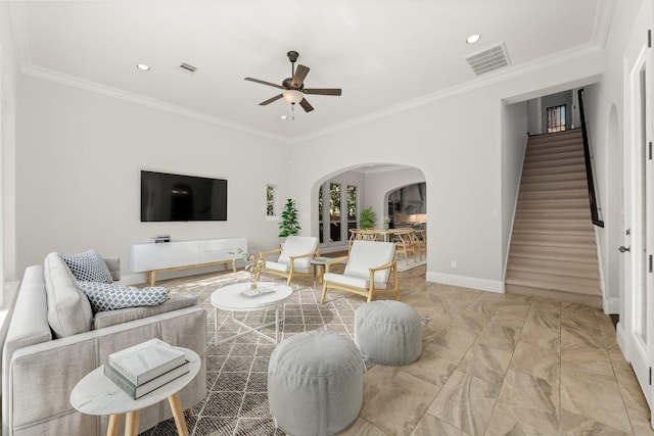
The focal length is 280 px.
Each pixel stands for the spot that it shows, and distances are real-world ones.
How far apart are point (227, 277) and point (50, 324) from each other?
4.12 m

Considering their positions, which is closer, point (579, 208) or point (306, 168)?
point (579, 208)

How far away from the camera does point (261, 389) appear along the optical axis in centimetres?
203

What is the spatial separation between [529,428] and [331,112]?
5.53 metres

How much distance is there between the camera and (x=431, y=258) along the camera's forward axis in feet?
16.8

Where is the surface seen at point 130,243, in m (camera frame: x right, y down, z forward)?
(-3.46, 0.45, 4.93)

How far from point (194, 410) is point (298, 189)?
606cm

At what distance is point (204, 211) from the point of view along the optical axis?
5902 millimetres

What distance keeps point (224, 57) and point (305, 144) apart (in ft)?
12.2

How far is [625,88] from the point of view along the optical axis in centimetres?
236

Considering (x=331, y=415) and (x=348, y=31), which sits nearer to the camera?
(x=331, y=415)

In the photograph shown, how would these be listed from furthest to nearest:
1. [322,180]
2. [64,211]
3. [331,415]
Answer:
[322,180] > [64,211] > [331,415]

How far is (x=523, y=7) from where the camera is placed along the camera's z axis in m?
2.94

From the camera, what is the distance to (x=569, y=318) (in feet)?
10.9

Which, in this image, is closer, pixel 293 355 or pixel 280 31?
pixel 293 355

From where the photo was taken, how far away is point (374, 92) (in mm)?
4891

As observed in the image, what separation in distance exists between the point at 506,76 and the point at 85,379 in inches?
223

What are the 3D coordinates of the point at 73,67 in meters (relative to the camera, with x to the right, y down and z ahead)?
(-3.67, -2.17, 4.04)

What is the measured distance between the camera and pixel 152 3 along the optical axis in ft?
9.27

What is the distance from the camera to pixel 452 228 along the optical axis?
4871 millimetres

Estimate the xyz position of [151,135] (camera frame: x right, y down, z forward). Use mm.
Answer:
(-3260, -1540, 5211)

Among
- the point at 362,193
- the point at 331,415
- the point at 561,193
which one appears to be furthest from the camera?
the point at 362,193

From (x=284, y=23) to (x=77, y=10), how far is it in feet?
7.03
